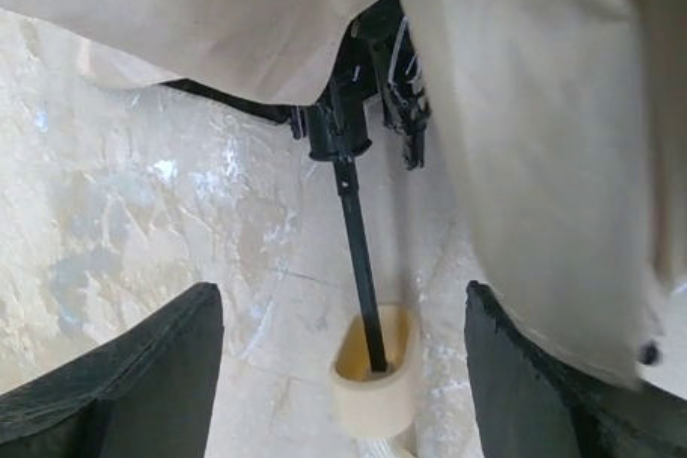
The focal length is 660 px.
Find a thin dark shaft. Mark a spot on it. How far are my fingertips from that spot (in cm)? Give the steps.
Where the fingertips would meet: at (341, 333), depth: about 14.8 cm
Thin dark shaft: at (344, 166), depth: about 22.3 cm
Ahead = object depth - fingertip depth = 22.3 - 14.8 = 7.5 cm
Right of the fingertips: about 0.0 cm
Down from the fingertips: about -4.3 cm
Total distance = sqrt(ahead^2 + right^2 + down^2) = sqrt(7.5^2 + 0.0^2 + (-4.3)^2) = 8.6 cm
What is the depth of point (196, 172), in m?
0.256
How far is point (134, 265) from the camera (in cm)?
27.1
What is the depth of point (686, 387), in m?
0.251
